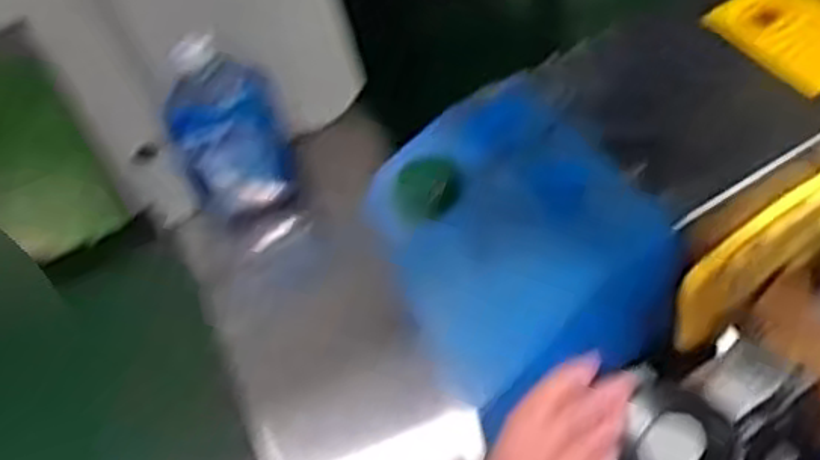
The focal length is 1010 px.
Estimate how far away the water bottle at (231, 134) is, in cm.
103.0
